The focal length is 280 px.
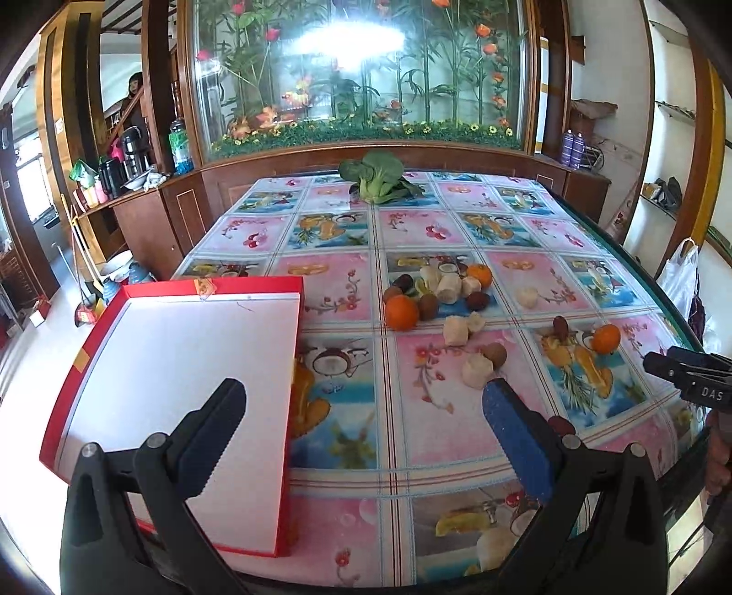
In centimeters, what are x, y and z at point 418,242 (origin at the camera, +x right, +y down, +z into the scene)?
(8.1, -8.6, 39.4)

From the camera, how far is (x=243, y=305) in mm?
289

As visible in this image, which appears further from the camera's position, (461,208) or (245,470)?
(461,208)

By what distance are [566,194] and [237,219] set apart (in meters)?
1.567

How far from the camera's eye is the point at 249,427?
0.601 feet

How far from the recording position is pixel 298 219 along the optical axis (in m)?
0.469

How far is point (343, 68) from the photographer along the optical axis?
98.5cm

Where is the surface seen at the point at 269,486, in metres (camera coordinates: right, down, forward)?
(-0.062, 0.122, 0.150)

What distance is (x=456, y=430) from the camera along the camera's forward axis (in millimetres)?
185

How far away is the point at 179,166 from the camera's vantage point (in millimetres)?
1095

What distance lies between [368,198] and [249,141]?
41.75 inches

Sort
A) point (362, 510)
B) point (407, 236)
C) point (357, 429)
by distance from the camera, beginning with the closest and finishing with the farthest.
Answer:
point (362, 510), point (357, 429), point (407, 236)

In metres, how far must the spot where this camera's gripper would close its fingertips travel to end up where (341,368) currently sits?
0.109

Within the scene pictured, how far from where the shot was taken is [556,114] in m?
1.058

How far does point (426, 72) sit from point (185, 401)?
5.000 ft

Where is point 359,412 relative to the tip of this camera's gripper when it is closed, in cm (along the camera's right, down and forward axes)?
(-0.2, 4.9, 7.3)

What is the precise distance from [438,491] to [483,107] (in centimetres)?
161.1

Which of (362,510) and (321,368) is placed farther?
(321,368)

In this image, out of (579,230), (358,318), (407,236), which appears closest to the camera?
(358,318)

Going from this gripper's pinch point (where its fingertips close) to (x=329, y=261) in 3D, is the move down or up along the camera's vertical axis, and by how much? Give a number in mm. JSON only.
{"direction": "up", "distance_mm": 88}

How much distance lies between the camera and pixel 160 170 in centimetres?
110.2

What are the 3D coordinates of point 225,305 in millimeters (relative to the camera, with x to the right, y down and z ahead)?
(-154, 4, 289)

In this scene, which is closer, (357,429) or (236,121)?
(357,429)

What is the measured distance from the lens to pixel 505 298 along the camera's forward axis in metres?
0.298

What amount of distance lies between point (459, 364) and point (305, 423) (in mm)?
138

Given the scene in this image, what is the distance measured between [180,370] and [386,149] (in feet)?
4.157

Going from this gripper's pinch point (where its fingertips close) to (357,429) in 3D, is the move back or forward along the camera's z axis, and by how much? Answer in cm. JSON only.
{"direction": "forward", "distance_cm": 6.1}
